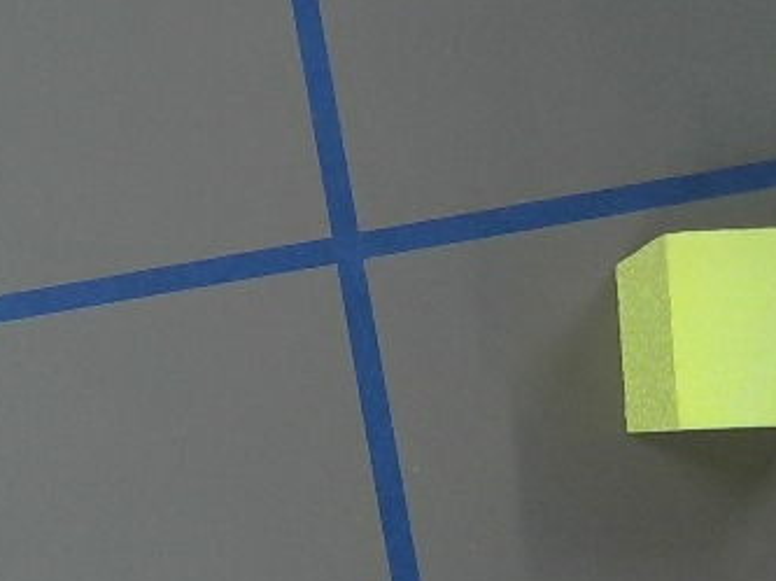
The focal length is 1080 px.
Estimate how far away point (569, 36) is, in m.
0.402
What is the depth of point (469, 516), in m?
0.389
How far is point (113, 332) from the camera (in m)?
0.405
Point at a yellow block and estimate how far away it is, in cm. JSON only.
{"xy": [749, 327], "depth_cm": 32.5}
